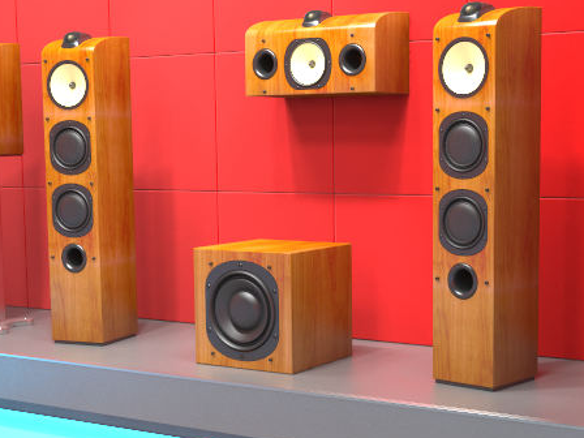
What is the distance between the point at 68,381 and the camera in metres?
3.64

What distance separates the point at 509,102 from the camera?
122 inches

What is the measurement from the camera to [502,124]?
10.1 ft

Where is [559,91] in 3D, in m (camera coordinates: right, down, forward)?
(0.81, -0.39, 3.51)

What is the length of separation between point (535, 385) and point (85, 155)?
65.5 inches

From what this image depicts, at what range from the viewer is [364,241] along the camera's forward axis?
12.9ft

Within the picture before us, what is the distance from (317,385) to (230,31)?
1506mm

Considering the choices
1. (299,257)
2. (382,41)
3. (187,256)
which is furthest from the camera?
(187,256)

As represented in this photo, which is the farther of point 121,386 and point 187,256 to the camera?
point 187,256

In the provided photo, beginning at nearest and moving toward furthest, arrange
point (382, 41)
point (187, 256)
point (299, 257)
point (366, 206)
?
point (299, 257) < point (382, 41) < point (366, 206) < point (187, 256)

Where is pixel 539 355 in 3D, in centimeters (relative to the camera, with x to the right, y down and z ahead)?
(78, 43, 360)

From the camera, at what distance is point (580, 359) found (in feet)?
11.6

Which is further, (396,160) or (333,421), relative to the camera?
(396,160)

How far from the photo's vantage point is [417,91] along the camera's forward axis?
149 inches

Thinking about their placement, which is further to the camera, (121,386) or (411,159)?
(411,159)

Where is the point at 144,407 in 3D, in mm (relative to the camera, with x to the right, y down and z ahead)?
(-445, 568, 3473)

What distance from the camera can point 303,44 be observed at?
3.74 m

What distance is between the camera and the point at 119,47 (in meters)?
3.98

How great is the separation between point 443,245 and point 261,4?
4.37ft

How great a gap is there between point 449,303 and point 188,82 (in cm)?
156

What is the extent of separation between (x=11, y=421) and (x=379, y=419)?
148 centimetres

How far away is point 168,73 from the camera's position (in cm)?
435

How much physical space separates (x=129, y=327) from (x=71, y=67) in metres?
0.91
